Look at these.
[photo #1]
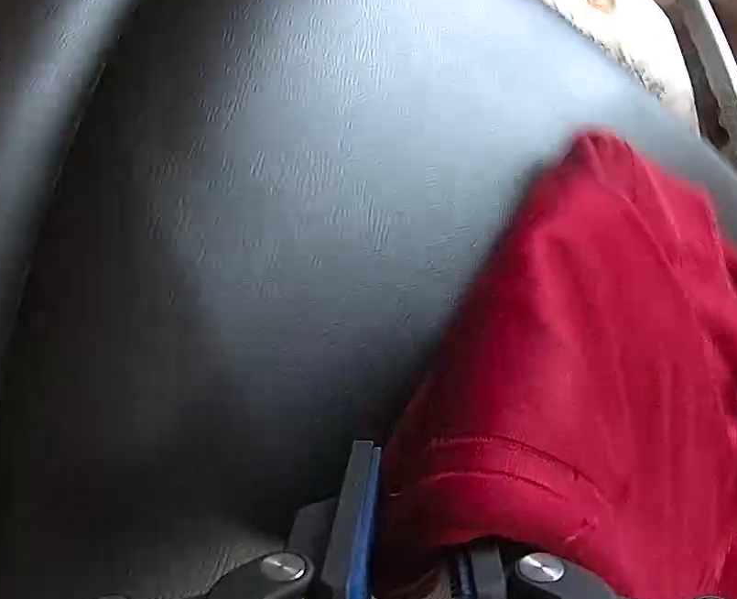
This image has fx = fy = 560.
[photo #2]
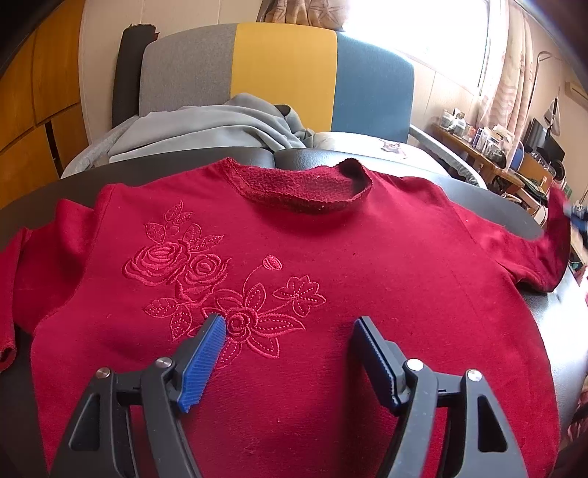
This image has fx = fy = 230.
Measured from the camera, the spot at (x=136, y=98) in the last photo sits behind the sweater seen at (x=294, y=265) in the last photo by 454 millimeters.
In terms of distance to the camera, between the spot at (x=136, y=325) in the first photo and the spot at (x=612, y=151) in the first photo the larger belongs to the spot at (x=612, y=151) in the first photo.
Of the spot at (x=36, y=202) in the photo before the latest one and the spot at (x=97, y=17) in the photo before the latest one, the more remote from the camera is the spot at (x=97, y=17) in the photo before the latest one.
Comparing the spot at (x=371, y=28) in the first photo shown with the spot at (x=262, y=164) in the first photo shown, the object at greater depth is the spot at (x=371, y=28) in the first photo shown.
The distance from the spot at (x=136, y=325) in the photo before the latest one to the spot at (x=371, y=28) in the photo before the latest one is 151 millimeters.
